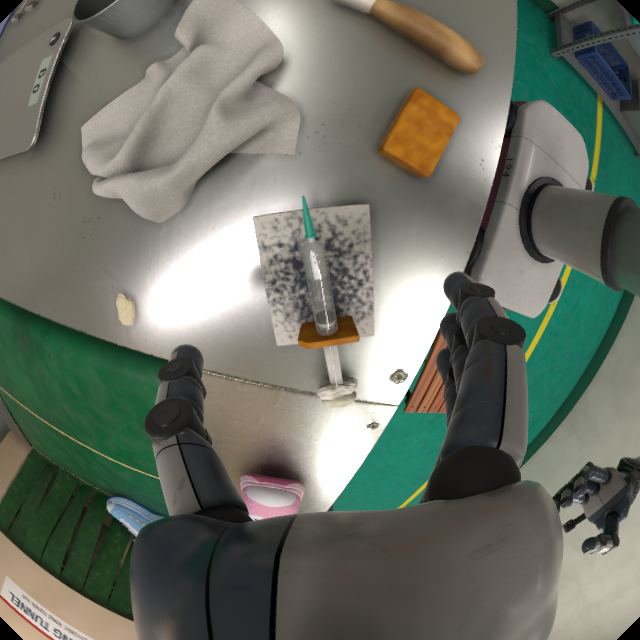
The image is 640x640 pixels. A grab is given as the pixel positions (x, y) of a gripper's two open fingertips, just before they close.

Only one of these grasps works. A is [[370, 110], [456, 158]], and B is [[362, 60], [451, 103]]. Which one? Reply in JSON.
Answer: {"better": "A", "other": "slips"}

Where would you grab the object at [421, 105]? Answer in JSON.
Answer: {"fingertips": [[378, 113], [449, 157]]}

